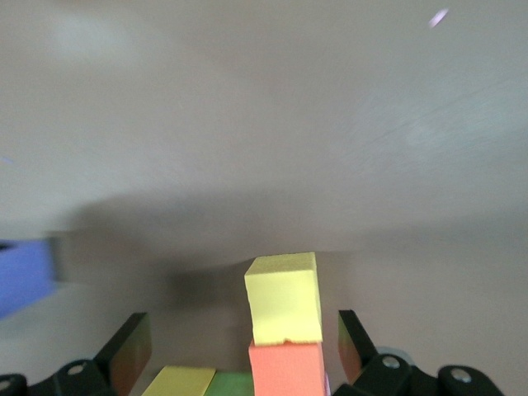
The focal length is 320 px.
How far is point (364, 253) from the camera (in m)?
0.304
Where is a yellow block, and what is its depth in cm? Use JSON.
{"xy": [281, 282], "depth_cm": 25.5}
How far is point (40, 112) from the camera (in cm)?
33.9
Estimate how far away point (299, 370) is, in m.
0.261
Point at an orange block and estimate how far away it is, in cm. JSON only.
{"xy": [289, 369], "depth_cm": 26.2}
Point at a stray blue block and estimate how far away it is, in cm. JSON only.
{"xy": [26, 260], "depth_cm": 32.1}
